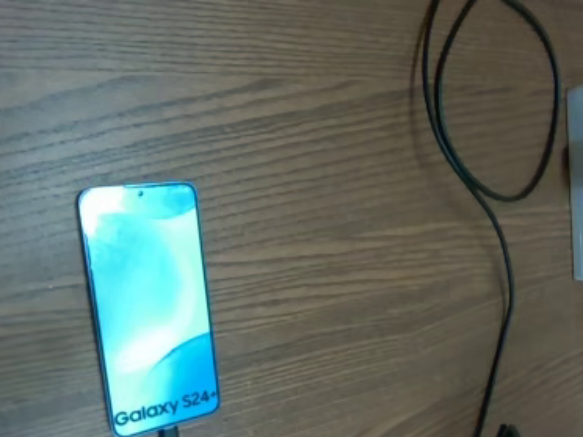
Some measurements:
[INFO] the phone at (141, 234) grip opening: 7.2 centimeters
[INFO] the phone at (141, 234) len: 15.6 centimeters
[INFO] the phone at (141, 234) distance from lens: 31.8 centimeters
